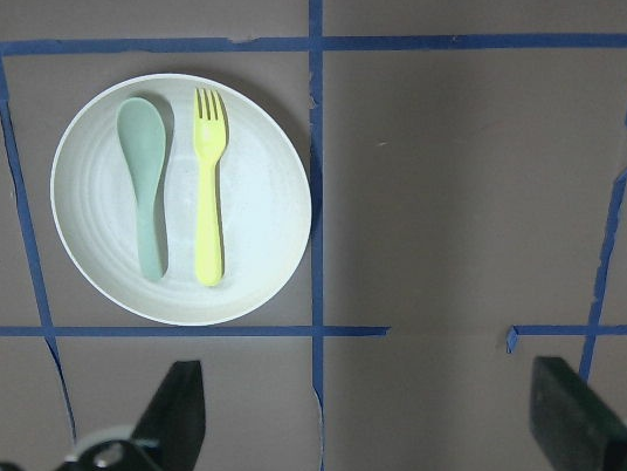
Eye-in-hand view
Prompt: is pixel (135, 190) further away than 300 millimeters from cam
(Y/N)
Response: Y

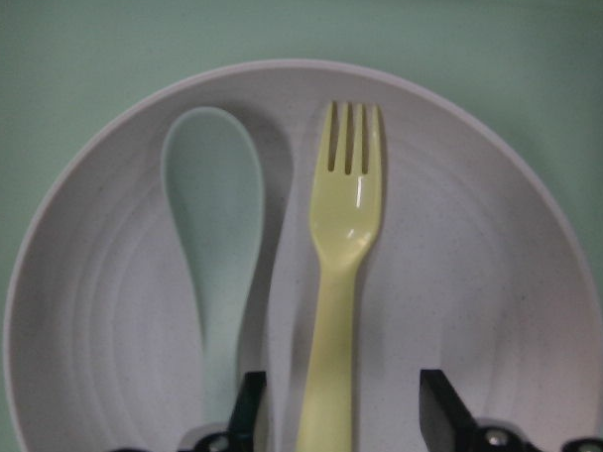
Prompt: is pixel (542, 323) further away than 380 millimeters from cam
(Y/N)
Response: N

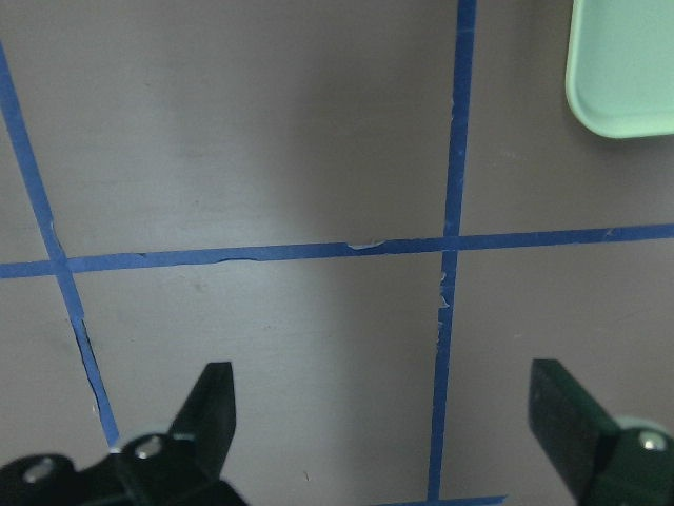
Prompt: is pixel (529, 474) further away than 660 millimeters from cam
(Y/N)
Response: N

